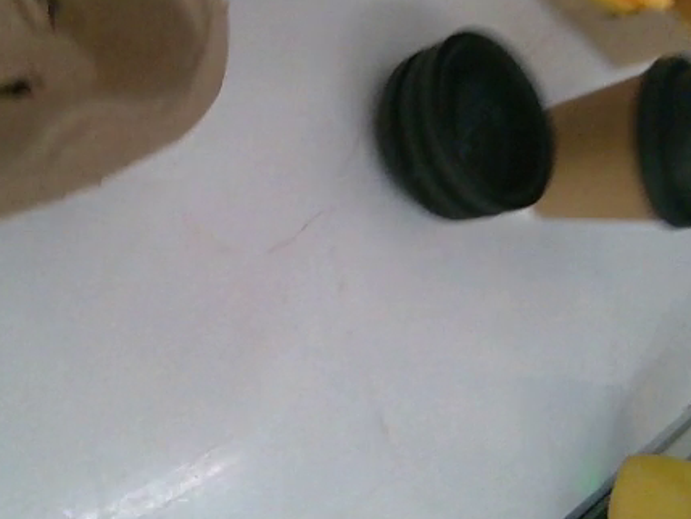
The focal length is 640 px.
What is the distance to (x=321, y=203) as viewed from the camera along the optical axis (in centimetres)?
29.4

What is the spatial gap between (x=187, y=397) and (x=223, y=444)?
0.03m

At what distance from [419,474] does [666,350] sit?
0.30 metres

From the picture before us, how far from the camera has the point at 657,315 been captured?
0.53 metres

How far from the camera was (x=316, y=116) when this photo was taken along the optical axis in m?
0.29

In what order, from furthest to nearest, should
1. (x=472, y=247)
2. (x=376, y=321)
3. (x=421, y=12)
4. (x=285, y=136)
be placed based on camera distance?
(x=472, y=247)
(x=421, y=12)
(x=376, y=321)
(x=285, y=136)

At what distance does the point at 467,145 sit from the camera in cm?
31.8

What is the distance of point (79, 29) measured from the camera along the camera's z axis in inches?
6.89

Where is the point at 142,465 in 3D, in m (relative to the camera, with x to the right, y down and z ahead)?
(-0.076, 0.077, 0.231)

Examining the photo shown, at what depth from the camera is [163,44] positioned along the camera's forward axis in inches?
6.54

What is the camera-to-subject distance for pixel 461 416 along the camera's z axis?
0.36 metres

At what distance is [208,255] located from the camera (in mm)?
253

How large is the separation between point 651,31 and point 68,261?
1.351 feet

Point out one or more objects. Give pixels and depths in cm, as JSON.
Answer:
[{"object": "lidded brown paper coffee cup", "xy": [596, 163], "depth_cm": 33.8}]

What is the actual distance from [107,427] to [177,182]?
0.10 meters

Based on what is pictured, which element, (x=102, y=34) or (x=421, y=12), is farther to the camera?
(x=421, y=12)

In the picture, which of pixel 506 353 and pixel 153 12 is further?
pixel 506 353

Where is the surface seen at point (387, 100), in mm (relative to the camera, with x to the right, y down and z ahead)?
(19, -76, 304)
